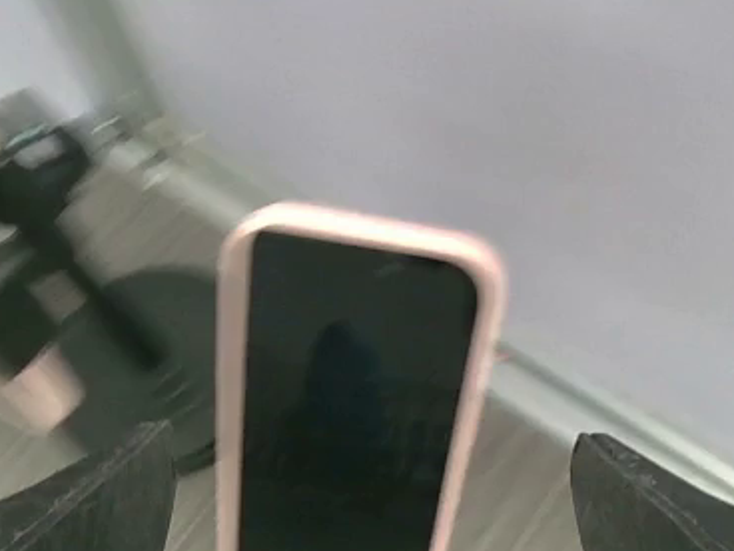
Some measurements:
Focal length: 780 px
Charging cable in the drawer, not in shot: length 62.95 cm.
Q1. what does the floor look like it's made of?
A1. It looks like wood or wood-effect planks.

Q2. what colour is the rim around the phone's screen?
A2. light pink

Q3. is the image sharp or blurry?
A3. It's blurry, especially the background on the left.

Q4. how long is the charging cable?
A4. The charging cable is 62.95 cm long.

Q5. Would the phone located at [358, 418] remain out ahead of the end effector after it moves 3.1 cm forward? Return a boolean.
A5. True

